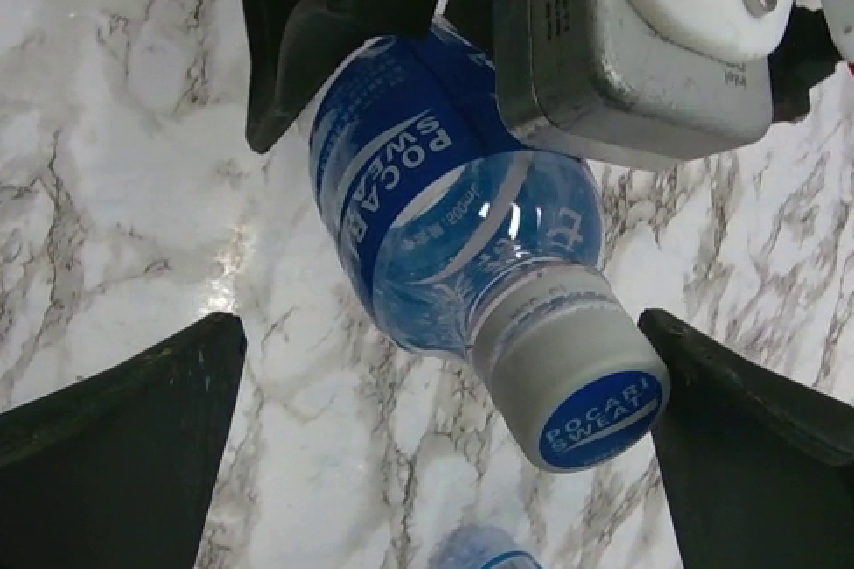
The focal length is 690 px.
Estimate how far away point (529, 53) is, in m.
0.100
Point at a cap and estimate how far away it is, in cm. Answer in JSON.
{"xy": [576, 380], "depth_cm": 11.1}
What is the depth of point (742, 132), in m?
0.106
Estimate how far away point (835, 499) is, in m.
0.068
